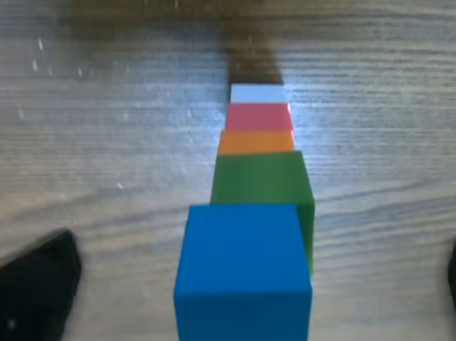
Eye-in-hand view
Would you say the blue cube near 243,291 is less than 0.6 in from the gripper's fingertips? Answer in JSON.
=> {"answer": false}
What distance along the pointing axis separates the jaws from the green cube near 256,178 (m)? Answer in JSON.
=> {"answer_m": 0.016}
